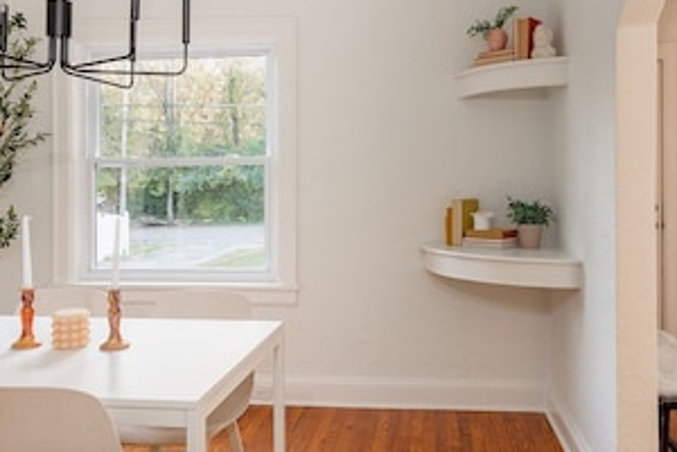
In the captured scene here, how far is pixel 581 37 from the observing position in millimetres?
2801

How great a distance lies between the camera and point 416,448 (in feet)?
10.4

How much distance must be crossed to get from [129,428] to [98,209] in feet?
6.59

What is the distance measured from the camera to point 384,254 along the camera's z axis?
3701 mm

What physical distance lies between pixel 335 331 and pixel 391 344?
315 mm

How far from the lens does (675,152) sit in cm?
431

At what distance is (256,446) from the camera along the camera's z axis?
10.7 ft

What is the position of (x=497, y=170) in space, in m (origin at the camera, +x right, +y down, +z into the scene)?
(0.85, -0.30, 3.59)

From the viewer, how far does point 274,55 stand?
149 inches

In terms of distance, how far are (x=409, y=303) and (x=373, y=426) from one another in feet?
2.16

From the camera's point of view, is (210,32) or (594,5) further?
(210,32)

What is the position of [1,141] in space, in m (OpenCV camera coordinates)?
(-1.81, -0.46, 3.77)

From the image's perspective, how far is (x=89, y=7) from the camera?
12.7 feet

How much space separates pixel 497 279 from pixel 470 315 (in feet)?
2.26

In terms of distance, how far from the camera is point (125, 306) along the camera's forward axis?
393 centimetres

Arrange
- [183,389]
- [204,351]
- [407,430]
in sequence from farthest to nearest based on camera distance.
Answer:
1. [407,430]
2. [204,351]
3. [183,389]

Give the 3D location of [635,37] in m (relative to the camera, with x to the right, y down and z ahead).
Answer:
(1.01, -0.64, 2.24)

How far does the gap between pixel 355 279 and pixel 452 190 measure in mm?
708

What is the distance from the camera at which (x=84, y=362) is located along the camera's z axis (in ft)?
6.36

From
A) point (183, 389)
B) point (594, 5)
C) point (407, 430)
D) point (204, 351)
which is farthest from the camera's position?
point (407, 430)

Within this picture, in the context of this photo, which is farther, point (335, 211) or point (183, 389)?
point (335, 211)

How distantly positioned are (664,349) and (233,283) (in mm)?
2217

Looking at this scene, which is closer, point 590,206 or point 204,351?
point 204,351
